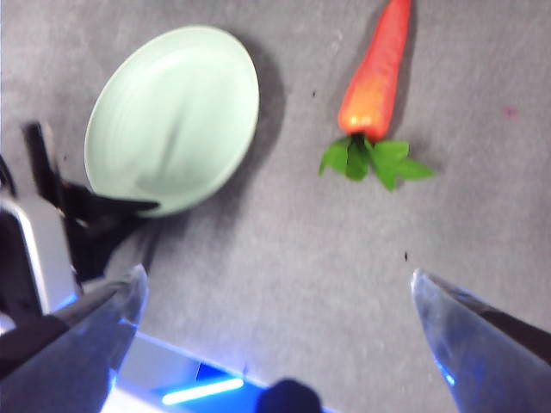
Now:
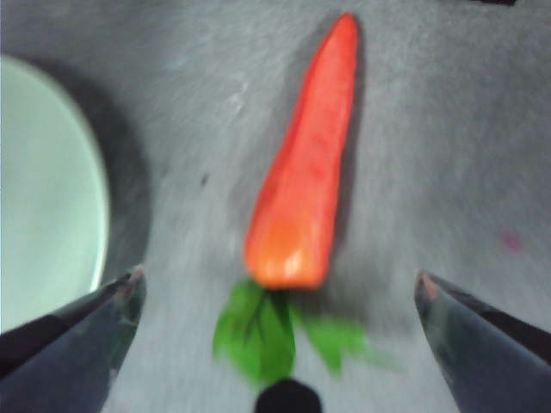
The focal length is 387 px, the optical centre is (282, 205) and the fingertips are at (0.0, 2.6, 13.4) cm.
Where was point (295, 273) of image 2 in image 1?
[368, 123]
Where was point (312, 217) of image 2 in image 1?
[379, 93]
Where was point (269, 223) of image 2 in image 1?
[353, 98]
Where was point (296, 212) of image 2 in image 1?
[370, 91]
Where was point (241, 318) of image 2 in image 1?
[335, 156]
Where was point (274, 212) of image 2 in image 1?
[356, 91]
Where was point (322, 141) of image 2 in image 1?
[387, 54]
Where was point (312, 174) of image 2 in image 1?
[380, 71]
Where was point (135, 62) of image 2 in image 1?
[274, 30]
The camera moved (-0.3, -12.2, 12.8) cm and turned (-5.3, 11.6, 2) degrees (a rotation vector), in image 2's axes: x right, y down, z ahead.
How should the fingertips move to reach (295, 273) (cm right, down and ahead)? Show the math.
Same point in image 1: (368, 123)
Lens distortion: small
Corrected for the turn = (368, 123) rotated by (5.3, -11.6, -2) degrees = (286, 85)
Parallax in y = 85 - 273 = -188 px
Pixels from centre = 85 - 205 = -120 px
Depth = (focal length * move down - pixels from centre * move ahead) / parallax = (387 * (-12.2) - (-120) * 12.8) / (-188) = (-4721.4 - (-1536)) / (-188) = -3185.4 / (-188) = 16.9 cm
Right of the camera = (x - centre x) * depth / focal length = (295 - 282) * 16.9 / 387 = 0.6 cm
Down from the camera = (y - centre y) * depth / focal length = (273 - 205) * 16.9 / 387 = 3.0 cm
From the fingertips = (right, down, depth) - fingertips = (0.6, 3.0, 16.9) - (0.0, 2.6, 13.4) = (0.6, 0.4, 3.5) cm
Between the fingers? no
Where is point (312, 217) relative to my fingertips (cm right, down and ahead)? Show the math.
Same point in image 1: (379, 93)
Lens distortion: small
Corrected for the turn = (379, 93) rotated by (5.3, -11.6, -2) degrees = (296, 55)
Parallax in y = 55 - 217 = -162 px
Pixels from centre = 55 - 205 = -150 px
Depth = (focal length * move down - pixels from centre * move ahead) / parallax = (387 * (-12.2) - (-150) * 12.8) / (-162) = (-4721.4 - (-1920)) / (-162) = -2801.4 / (-162) = 17.3 cm
Right of the camera = (x - centre x) * depth / focal length = (312 - 282) * 17.3 / 387 = 1.3 cm
Down from the camera = (y - centre y) * depth / focal length = (217 - 205) * 17.3 / 387 = 0.5 cm
From the fingertips = (right, down, depth) - fingertips = (1.3, 0.5, 17.3) - (0.0, 2.6, 13.4) = (1.3, -2.1, 3.9) cm
Between the fingers? no
